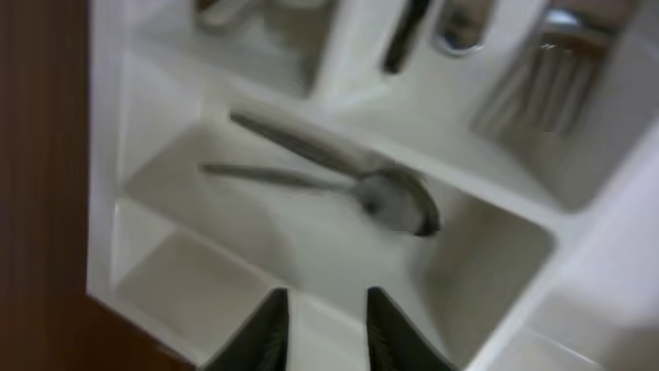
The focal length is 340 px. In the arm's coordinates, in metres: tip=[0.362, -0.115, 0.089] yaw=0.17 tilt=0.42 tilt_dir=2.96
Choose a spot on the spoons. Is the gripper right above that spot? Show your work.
Spoons: pixel (391, 198)
Going straight down, the gripper lands at: (394, 205)
Offset right in the image ≈ -0.002 m
Offset up in the image ≈ 0.003 m
Image right, in the arm's axes = (cos(yaw), sin(yaw)) = (cos(0.17), sin(0.17)) = (0.986, 0.169)
Image up, in the arm's axes = (-sin(yaw), cos(yaw)) = (-0.169, 0.986)
Move = offset right × image right + offset up × image up = -0.002 × (0.986, 0.169) + 0.003 × (-0.169, 0.986) = (-0.002, 0.003) m
New position = tip + move = (0.362, -0.115) + (-0.002, 0.003) = (0.360, -0.112) m
Distance to move = √((-0.002)² + 0.003²) = 0.004 m
Lined up (within 0.02 m)? 0.004 < 0.02, so yes
